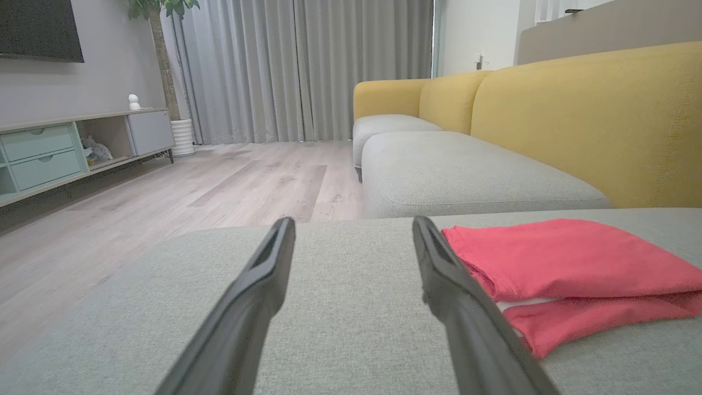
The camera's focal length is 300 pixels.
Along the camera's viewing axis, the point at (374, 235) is 17in out.
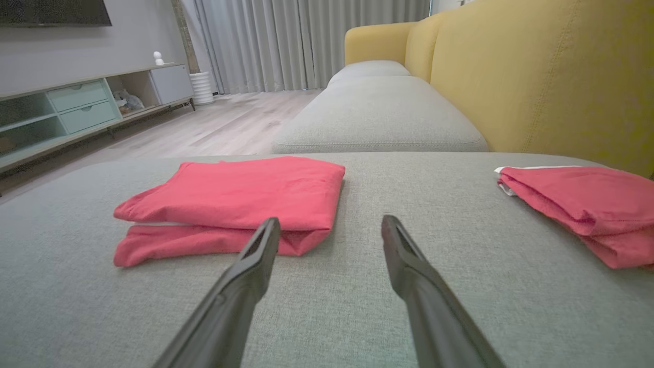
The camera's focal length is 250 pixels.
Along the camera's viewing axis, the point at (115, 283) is 9in out.
